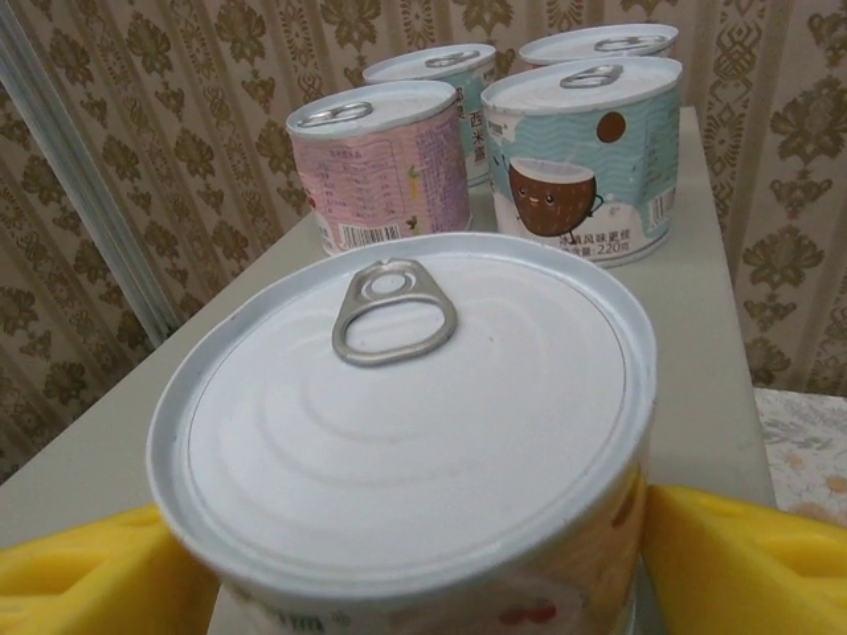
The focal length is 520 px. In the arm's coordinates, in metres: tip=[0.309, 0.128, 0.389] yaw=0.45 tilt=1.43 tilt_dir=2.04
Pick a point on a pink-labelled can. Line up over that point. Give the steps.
Pink-labelled can: pixel (377, 148)
Spot straight below the gripper: (433, 513)
Gap right in the picture ≈ -0.014 m
Gap up in the picture ≈ 0.145 m
Picture right, in the arm's axes = (cos(yaw), sin(yaw)) = (cos(0.45), sin(0.45)) = (0.900, 0.435)
Picture up, in the arm's axes = (-sin(yaw), cos(yaw)) = (-0.435, 0.900)
Move = gap right · picture right + gap up · picture up = -0.014 · (0.900, 0.435) + 0.145 · (-0.435, 0.900) = (-0.076, 0.124) m
Goal = tip + move = (0.309, 0.128) + (-0.076, 0.124) = (0.233, 0.252) m
Length of the move = √((-0.076)² + 0.124²) = 0.145 m
Lined up already (within 0.02 m)? 0.145 ≥ 0.02, so no
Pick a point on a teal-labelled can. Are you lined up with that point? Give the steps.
Teal-labelled can: pixel (580, 132)
Spot straight below the gripper: (433, 513)
Gap right in the picture ≈ 0.057 m
Gap up in the picture ≈ 0.121 m
Picture right, in the arm's axes = (cos(yaw), sin(yaw)) = (cos(0.45), sin(0.45)) = (0.900, 0.435)
Picture up, in the arm's axes = (-sin(yaw), cos(yaw)) = (-0.435, 0.900)
Move = gap right · picture right + gap up · picture up = 0.057 · (0.900, 0.435) + 0.121 · (-0.435, 0.900) = (-0.001, 0.134) m
Goal = tip + move = (0.309, 0.128) + (-0.001, 0.134) = (0.308, 0.262) m
Length of the move = √((-0.001)² + 0.134²) = 0.134 m
Lined up (within 0.02 m)? 0.134 ≥ 0.02, so no
